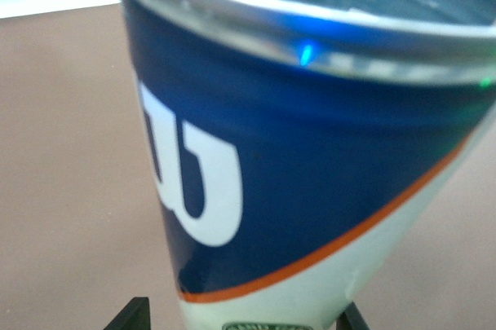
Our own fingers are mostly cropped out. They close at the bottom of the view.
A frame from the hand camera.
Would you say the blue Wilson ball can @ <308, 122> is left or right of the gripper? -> Right.
